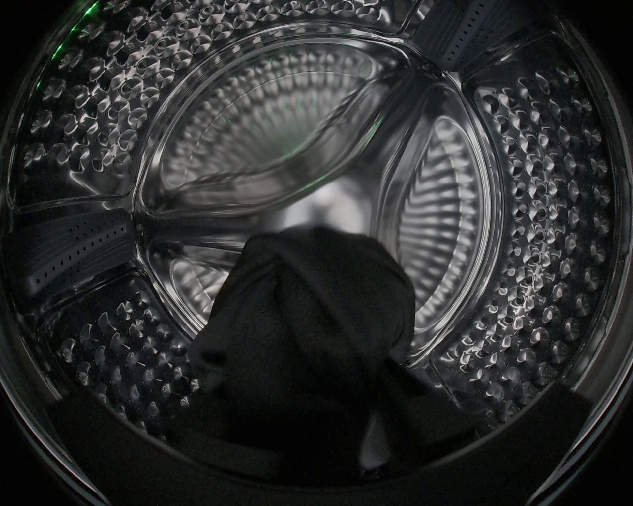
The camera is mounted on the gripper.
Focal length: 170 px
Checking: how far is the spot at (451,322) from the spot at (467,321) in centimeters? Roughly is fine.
3 cm
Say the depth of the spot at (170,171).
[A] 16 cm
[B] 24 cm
[A] 16 cm
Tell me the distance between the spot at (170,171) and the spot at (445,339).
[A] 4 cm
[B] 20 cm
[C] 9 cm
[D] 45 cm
[D] 45 cm
